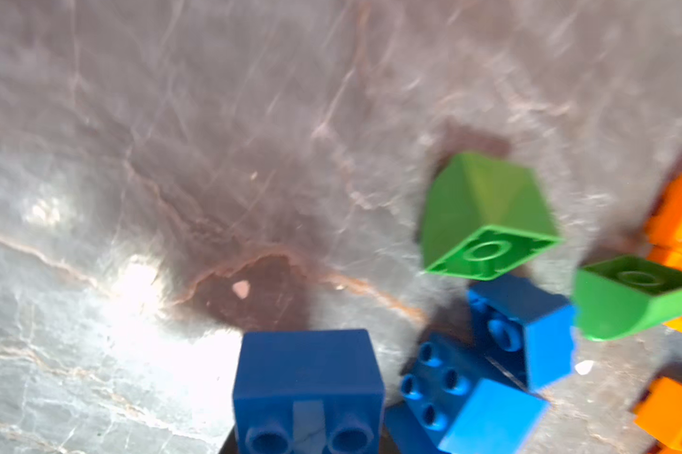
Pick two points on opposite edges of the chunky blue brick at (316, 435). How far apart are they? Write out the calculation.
Real size ≈ 3.2 cm
Edge pixels: (236, 435), (379, 435)
Size in the image = 379 - 236 = 143 px
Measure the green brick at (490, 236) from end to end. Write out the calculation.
Real size ≈ 4.2 cm
Edge pixels: (485, 279), (501, 161)
Size in the image = sqrt((501 - 485)^2 + (279 - 161)^2) = 119 px
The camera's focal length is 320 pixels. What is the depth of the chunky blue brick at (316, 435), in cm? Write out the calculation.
Distance from the camera = focal length * real size / size in the image = 320 * 3.2 / 143 = 7.2 cm
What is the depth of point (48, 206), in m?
0.096
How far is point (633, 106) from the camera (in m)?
0.132
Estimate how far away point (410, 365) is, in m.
0.147
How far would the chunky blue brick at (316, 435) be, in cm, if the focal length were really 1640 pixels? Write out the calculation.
Distance from the camera = focal length * real size / size in the image = 1640 * 3.2 / 143 = 36.7 cm
